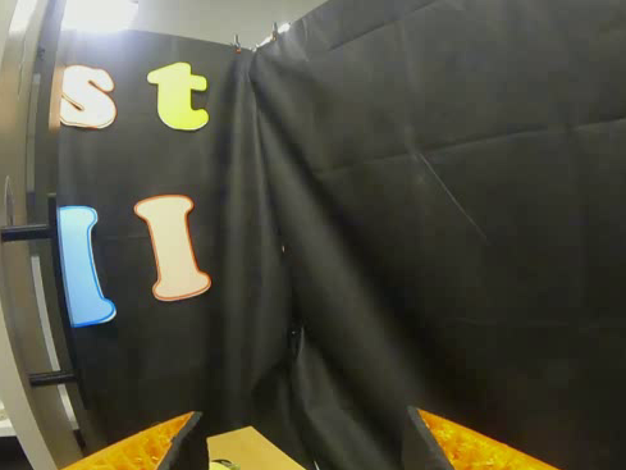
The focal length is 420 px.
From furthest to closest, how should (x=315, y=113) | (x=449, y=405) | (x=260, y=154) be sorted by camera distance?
1. (x=260, y=154)
2. (x=315, y=113)
3. (x=449, y=405)

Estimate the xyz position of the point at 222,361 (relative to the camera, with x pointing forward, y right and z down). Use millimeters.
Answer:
(1088, -258, 409)

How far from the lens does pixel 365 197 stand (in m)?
0.971

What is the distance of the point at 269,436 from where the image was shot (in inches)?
43.78

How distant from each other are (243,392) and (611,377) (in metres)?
0.949

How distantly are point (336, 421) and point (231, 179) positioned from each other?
899 mm

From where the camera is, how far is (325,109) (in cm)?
107.3

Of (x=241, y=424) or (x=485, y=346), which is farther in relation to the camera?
(x=241, y=424)

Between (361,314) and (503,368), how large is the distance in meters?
0.398

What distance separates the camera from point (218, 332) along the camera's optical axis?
110.0 cm

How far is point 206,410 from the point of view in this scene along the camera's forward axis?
101.5 centimetres

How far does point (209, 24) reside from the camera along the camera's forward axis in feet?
4.920

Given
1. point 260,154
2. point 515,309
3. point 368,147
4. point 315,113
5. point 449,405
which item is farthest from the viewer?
point 260,154

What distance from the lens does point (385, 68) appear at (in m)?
0.901

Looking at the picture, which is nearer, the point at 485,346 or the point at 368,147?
the point at 485,346

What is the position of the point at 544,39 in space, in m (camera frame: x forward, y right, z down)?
(0.592, 0.436, -0.420)

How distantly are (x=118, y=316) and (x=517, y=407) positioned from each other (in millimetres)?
927

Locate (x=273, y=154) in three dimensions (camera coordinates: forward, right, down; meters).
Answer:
(1.264, -0.125, -0.291)

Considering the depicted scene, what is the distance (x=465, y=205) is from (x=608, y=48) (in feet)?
1.506

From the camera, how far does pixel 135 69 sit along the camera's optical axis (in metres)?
1.075

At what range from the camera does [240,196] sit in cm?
125.2

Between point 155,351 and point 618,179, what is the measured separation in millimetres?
1095
